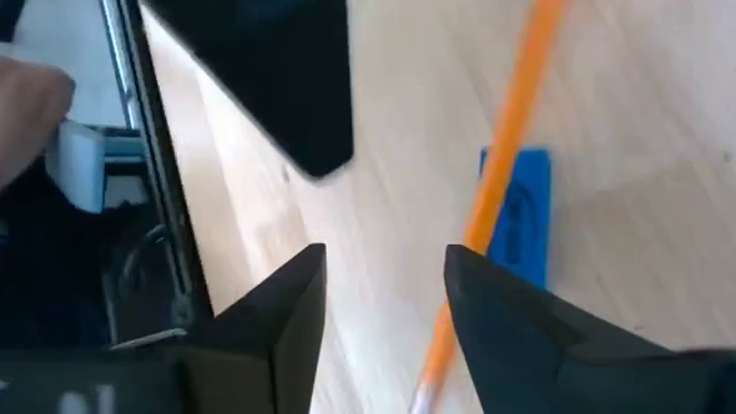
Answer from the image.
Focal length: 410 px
Moving the blue eraser which way, left or right, would make it more off-centre in the picture?
1) right
2) left
1
Is the blue eraser closer to the image's right edge than to its left edge?
1) yes
2) no
1
